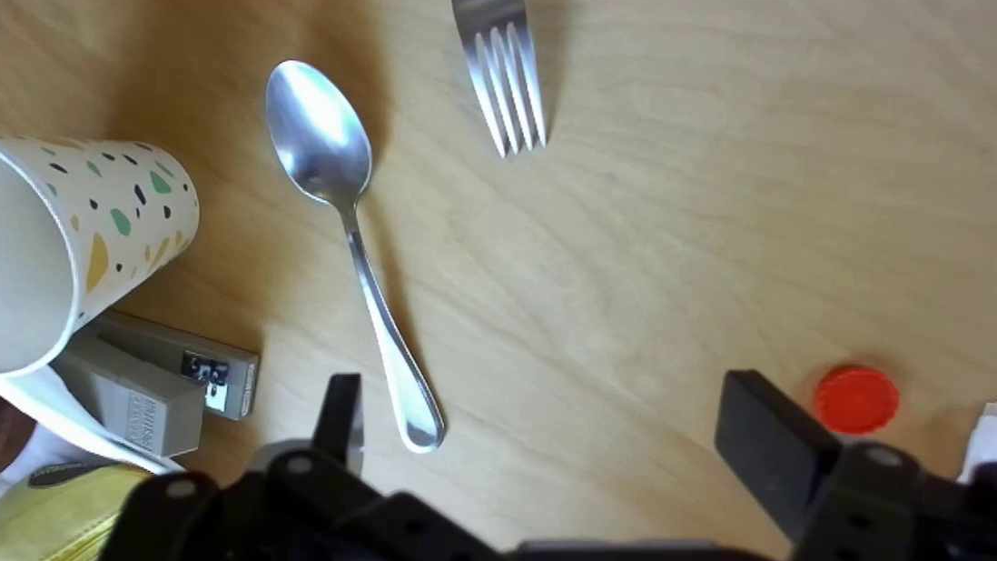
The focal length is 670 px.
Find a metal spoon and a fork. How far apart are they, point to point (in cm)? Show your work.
Metal spoon: pixel (320, 135), depth ≈ 29.2 cm
Fork: pixel (503, 62), depth ≈ 27.2 cm
Offset across the image ≈ 8.2 cm
Depth offset = 29.2 - 27.2 = 2.0 cm
Total distance = √(offset across the image² + depth offset²) = √(8.2² + 2.0²) = 8.4 cm
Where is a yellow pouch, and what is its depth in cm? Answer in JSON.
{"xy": [34, 554], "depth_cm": 33.0}
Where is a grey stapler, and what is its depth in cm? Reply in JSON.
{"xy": [149, 381], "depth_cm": 30.0}
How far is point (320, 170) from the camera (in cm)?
30.0
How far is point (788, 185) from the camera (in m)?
0.280
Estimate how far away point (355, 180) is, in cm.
30.3
